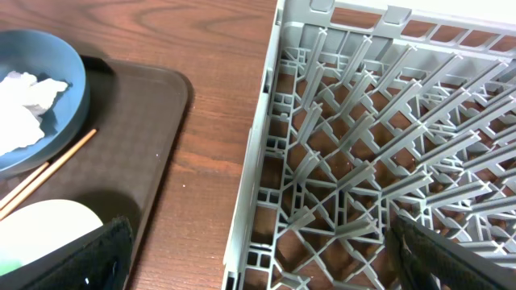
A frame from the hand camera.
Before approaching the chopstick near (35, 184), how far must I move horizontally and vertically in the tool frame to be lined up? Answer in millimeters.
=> Move the gripper 254 mm to the left and 95 mm down.
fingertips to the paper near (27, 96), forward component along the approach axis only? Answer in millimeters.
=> That'd be 241 mm.
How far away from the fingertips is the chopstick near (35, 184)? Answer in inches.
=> Approximately 12.7 in.
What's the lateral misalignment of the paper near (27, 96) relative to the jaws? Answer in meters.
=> 0.282 m to the left.
